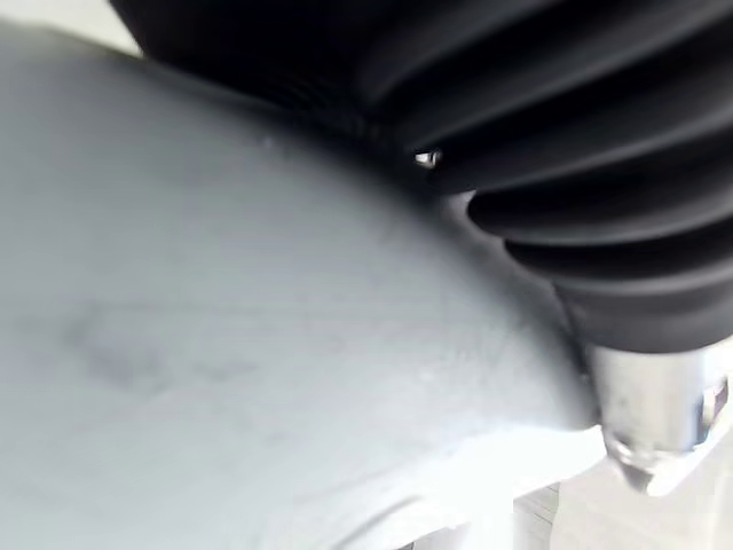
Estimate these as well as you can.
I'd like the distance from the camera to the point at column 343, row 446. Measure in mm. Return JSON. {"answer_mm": 63}
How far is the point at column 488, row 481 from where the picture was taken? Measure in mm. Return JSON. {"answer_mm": 84}
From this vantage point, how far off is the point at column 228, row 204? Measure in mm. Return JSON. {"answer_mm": 57}
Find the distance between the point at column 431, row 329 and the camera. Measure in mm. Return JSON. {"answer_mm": 71}
